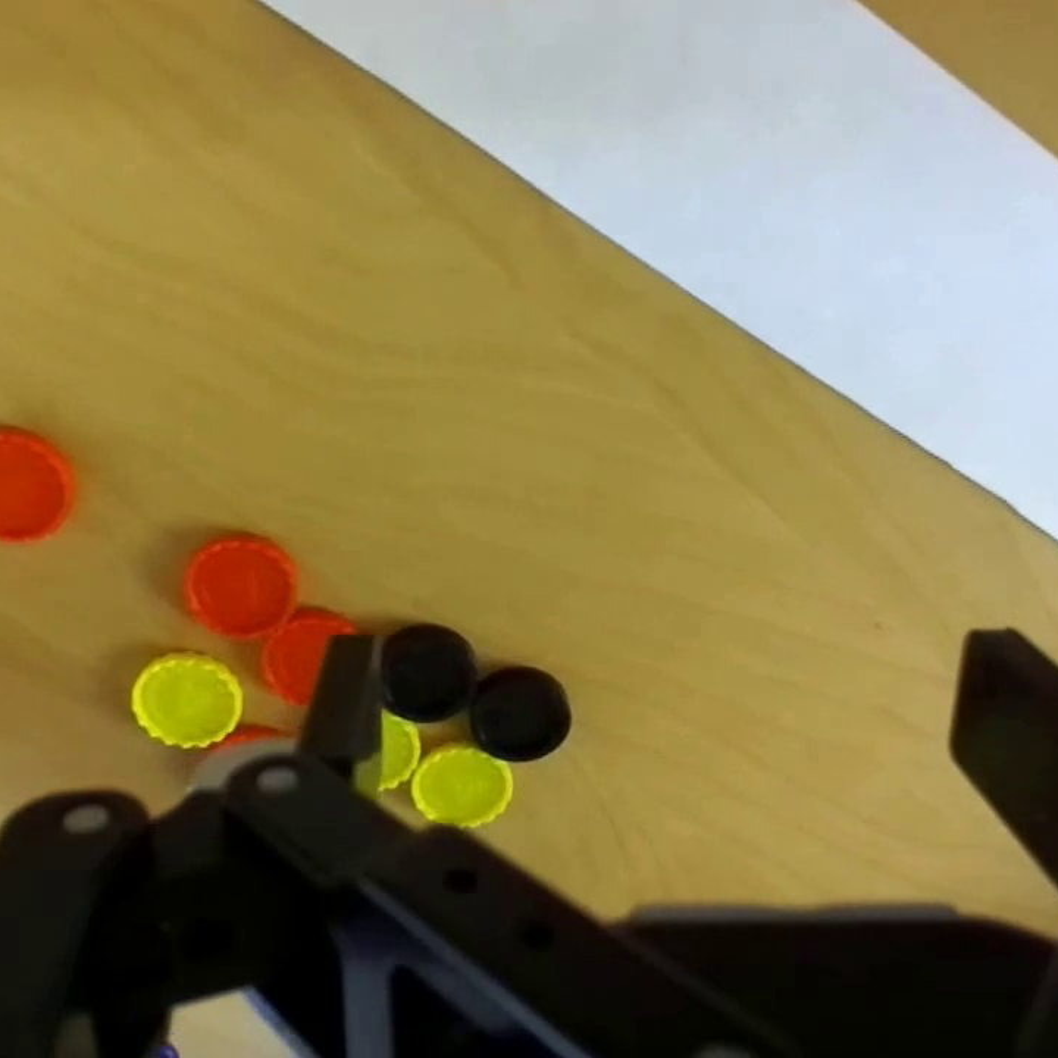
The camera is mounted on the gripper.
If the two objects switched spots, which would shift left in the camera's view, the yellow disc at (410, 739) or the yellow circle at (188, 692)?
a) the yellow circle
b) the yellow disc
b
If the yellow disc at (410, 739) should be pushed toward the yellow circle at (188, 692), do the fingers go on its right or left side in the camera image?
a) left
b) right
b
Moving a pointer rightward across the image, is the red disc at (240, 575) reached after the red circle at (12, 475)?
a) yes
b) no
a
Someone facing the camera is told to glance toward the red disc at (240, 575). With 12 o'clock straight ahead, should they glance nearer 3 o'clock or 9 o'clock?
a) 3 o'clock
b) 9 o'clock
a
